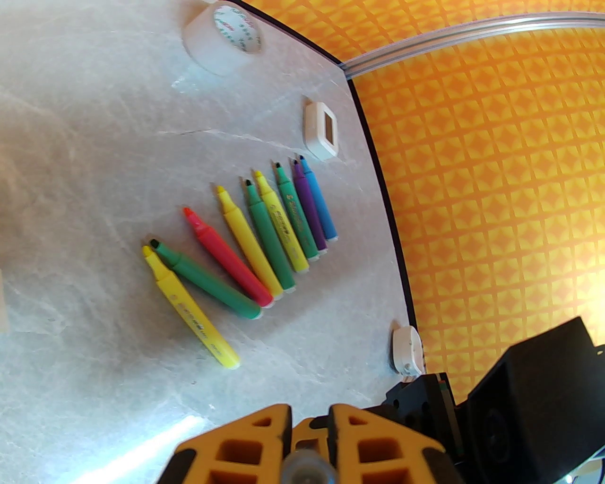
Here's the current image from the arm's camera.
(1) How much larger is the depth of the surface at column 255, row 121 than that of the greyish translucent cap @ column 307, row 469?
Solution: 0.284m
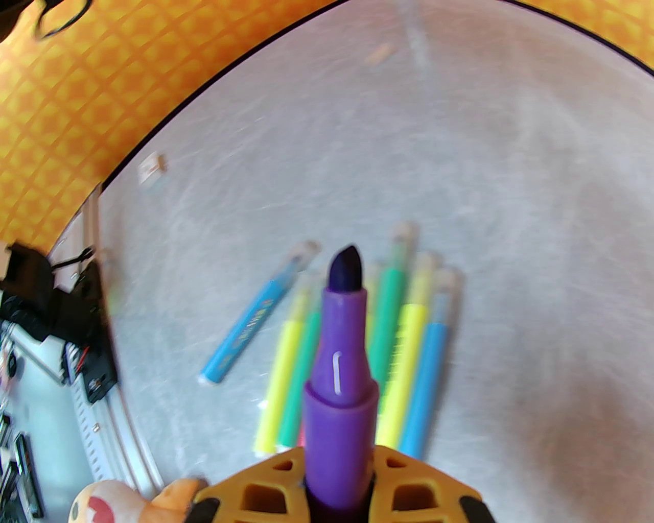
(2) How much larger is the depth of the surface at column 152, row 118 than that of the surface at column 309, row 319?
Solution: 0.259m
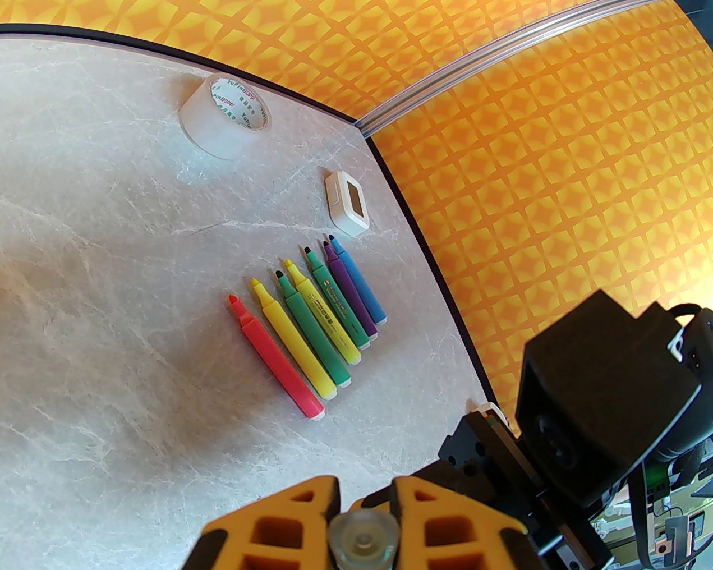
(3) How much larger is the depth of the surface at column 142, row 70 than that of the translucent whitish pen cap @ column 363, row 538?
Solution: 0.223m
